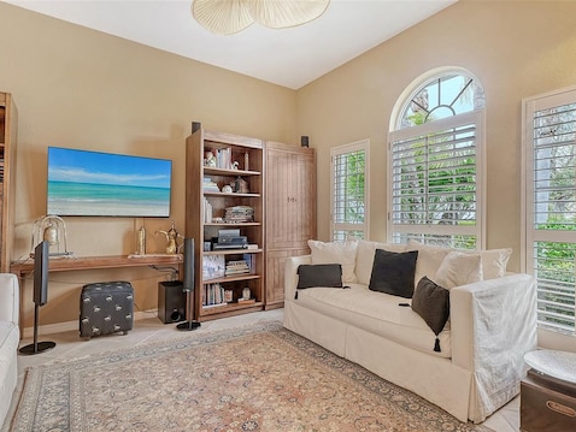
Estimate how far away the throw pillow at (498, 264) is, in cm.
228.3
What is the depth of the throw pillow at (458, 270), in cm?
225.2
